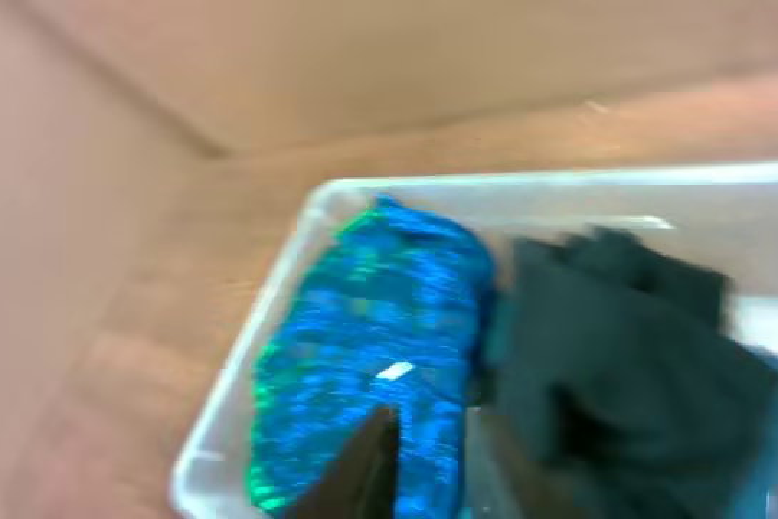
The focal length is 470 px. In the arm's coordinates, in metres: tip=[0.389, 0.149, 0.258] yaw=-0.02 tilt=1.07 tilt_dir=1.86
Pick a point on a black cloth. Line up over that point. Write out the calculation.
Black cloth: at (634, 395)
Going straight down, the gripper lands at: (636, 511)
Error right in the image ≈ 0.025 m
Error up in the image ≈ 0.042 m
Image right, in the arm's axes = (cos(yaw), sin(yaw)) = (cos(-0.02), sin(-0.02)) = (1.000, -0.020)
Image up, in the arm's axes = (-sin(yaw), cos(yaw)) = (0.020, 1.000)
Move = error right × image right + error up × image up = 0.025 × (1.000, -0.020) + 0.042 × (0.020, 1.000) = (0.026, 0.042) m
Target = tip + move = (0.389, 0.149) + (0.026, 0.042) = (0.415, 0.191) m
Length of the move = √(0.026² + 0.042²) = 0.049 m
Lined up before moving (within 0.02 m)? 0.049 ≥ 0.02, so no
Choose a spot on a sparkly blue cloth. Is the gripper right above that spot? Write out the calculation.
Sparkly blue cloth: at (372, 343)
Going straight down, the gripper lands at: (636, 511)
Error right in the image ≈ -0.131 m
Error up in the image ≈ 0.097 m
Image right, in the arm's axes = (cos(yaw), sin(yaw)) = (cos(-0.02), sin(-0.02)) = (1.000, -0.020)
Image up, in the arm's axes = (-sin(yaw), cos(yaw)) = (0.020, 1.000)
Move = error right × image right + error up × image up = -0.131 × (1.000, -0.020) + 0.097 × (0.020, 1.000) = (-0.129, 0.100) m
Target = tip + move = (0.389, 0.149) + (-0.129, 0.100) = (0.260, 0.249) m
Length of the move = √((-0.129)² + 0.100²) = 0.163 m
Lined up (within 0.02 m)? 0.163 ≥ 0.02, so no
